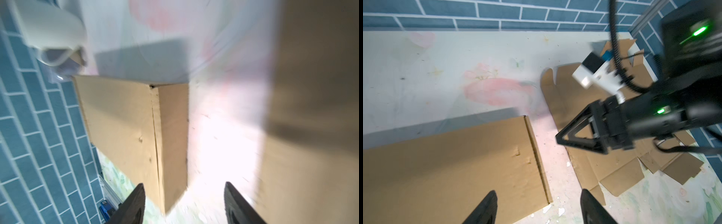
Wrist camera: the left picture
- gripper pushed 2 inches where it points... still short of the box at [120, 124]? Write 1 for yes and 0 for no.
- 1
- am I lined up on the box at [120, 124] to within 2 inches
Write 1 for yes and 0 for no.
- 0
